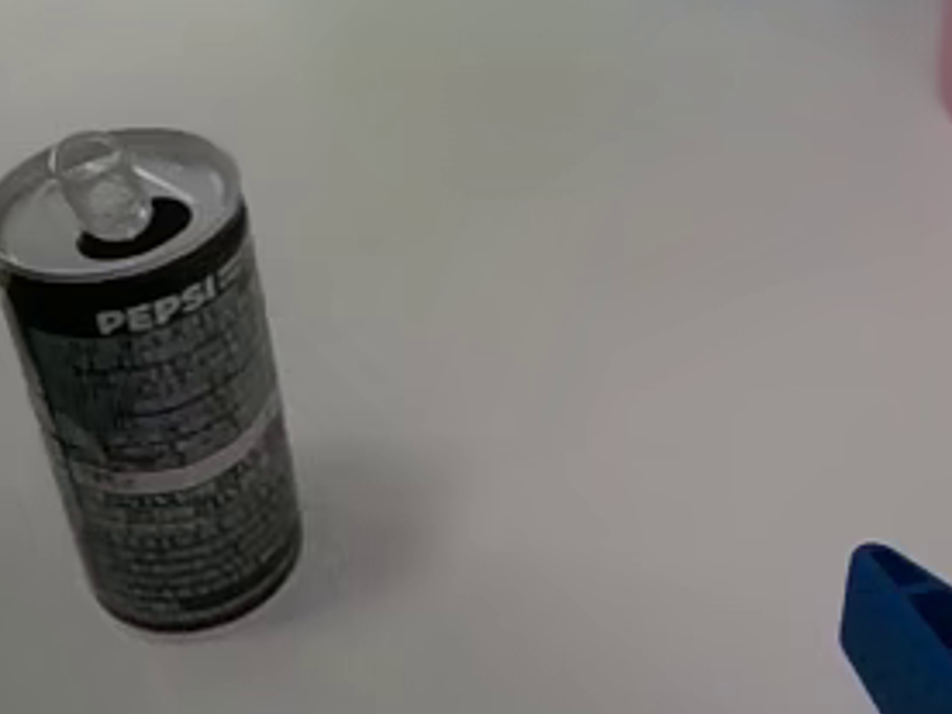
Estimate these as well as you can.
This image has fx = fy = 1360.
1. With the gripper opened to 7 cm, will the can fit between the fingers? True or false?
True
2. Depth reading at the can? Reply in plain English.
It's 26.2 cm away.
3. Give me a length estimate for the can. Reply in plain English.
I'd put the can at 11.4 cm.
